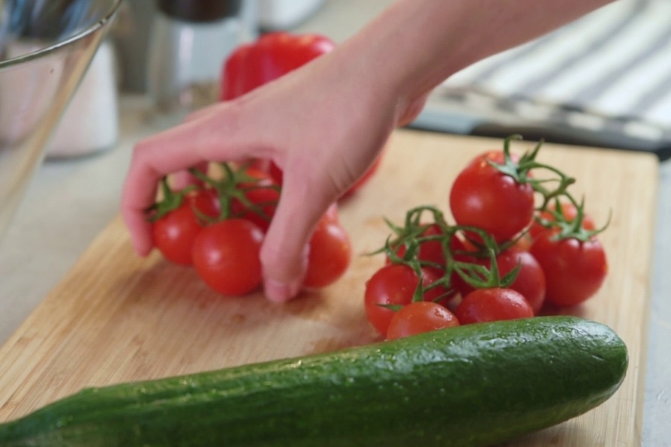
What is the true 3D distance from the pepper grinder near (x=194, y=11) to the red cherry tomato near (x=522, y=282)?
30.5 centimetres
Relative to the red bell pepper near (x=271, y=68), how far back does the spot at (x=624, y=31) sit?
26.0 centimetres
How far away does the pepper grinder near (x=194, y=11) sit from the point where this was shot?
89.1 centimetres
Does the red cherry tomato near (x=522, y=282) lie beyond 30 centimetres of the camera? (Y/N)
Y
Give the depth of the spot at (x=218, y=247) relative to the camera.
69.0 centimetres
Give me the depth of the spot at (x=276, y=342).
67.4 centimetres
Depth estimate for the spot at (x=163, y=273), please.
72.4 centimetres
